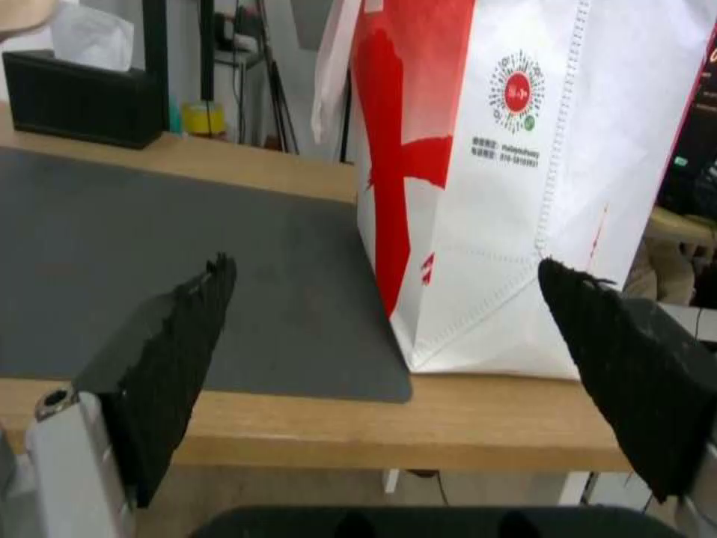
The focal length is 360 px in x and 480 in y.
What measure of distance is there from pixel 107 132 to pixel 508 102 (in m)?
0.680

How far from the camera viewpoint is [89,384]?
0.236 feet

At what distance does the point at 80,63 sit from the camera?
2.103 ft

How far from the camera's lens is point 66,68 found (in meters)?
0.601

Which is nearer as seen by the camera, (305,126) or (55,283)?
(55,283)

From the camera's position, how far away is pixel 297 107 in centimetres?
272.7

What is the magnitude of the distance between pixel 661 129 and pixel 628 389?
0.270 metres

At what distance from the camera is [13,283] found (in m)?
0.343

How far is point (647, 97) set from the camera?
0.876 feet

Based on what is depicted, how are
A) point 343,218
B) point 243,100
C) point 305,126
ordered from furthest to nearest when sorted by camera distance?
point 305,126
point 243,100
point 343,218

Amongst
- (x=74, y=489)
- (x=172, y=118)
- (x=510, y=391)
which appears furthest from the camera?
(x=172, y=118)

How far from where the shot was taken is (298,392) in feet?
1.020

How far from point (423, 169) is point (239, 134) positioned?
7.058 ft

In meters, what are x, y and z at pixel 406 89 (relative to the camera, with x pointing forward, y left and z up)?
(0.278, -0.037, 0.104)

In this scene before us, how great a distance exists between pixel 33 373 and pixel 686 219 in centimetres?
144.3

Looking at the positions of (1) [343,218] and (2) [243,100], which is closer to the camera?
(1) [343,218]

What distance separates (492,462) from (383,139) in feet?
0.719

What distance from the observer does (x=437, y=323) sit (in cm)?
31.0

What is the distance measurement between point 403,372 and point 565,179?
0.183 m

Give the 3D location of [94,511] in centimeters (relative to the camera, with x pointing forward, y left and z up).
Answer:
(6.0, 4.4, -3.1)

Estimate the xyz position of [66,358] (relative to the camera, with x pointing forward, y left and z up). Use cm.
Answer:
(29.7, 24.1, -5.5)

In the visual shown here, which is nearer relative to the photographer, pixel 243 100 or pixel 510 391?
pixel 510 391

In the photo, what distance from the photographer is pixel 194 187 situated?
577 millimetres
